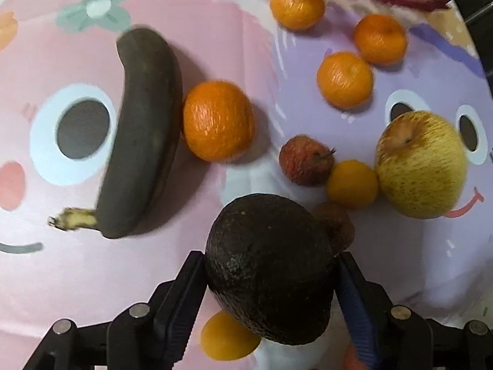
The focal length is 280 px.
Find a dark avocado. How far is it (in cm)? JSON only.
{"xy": [269, 255], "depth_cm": 9.7}
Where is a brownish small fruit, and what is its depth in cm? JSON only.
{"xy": [307, 160], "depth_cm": 15.6}
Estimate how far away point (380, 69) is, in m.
0.21
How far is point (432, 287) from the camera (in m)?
0.20
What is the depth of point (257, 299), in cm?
9.5
